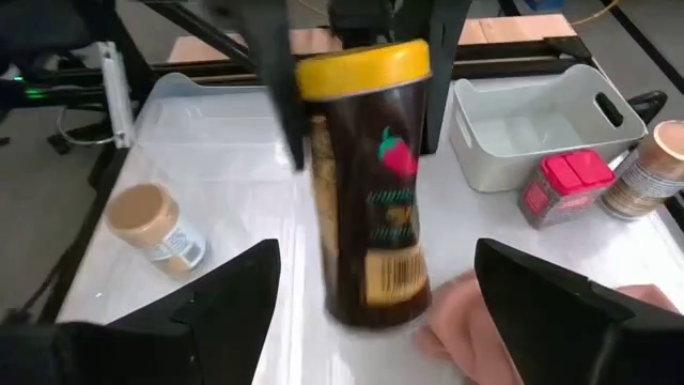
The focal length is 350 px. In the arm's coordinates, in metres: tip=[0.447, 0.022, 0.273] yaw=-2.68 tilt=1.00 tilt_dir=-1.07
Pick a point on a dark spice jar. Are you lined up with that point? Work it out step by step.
Dark spice jar: pixel (364, 86)
Going straight down, the gripper lands at: (381, 280)
Offset right in the picture ≈ -0.004 m
Offset up in the picture ≈ 0.039 m
Picture right, in the arm's axes = (cos(yaw), sin(yaw)) = (cos(-2.68), sin(-2.68)) = (-0.895, -0.445)
Picture up, in the arm's axes = (-sin(yaw), cos(yaw)) = (0.445, -0.895)
Move = offset right × picture right + offset up × picture up = -0.004 × (-0.895, -0.445) + 0.039 × (0.445, -0.895) = (0.021, -0.033) m
New position = tip + move = (0.447, 0.022) + (0.021, -0.033) = (0.468, -0.011) m
Length of the move = √(0.021² + (-0.033)²) = 0.039 m
Lined up (within 0.02 m)? 0.039 ≥ 0.02, so no
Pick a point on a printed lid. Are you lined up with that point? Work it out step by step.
Printed lid: pixel (578, 172)
Going straight down, the gripper lands at: (381, 280)
Offset right in the picture ≈ 0.221 m
Offset up in the picture ≈ 0.187 m
Picture right, in the arm's axes = (cos(yaw), sin(yaw)) = (cos(-2.68), sin(-2.68)) = (-0.895, -0.445)
Picture up, in the arm's axes = (-sin(yaw), cos(yaw)) = (0.445, -0.895)
Move = offset right × picture right + offset up × picture up = 0.221 × (-0.895, -0.445) + 0.187 × (0.445, -0.895) = (-0.115, -0.266) m
New position = tip + move = (0.447, 0.022) + (-0.115, -0.266) = (0.332, -0.244) m
Length of the move = √((-0.115)² + (-0.266)²) = 0.290 m
Lined up (within 0.02 m)? 0.290 ≥ 0.02, so no
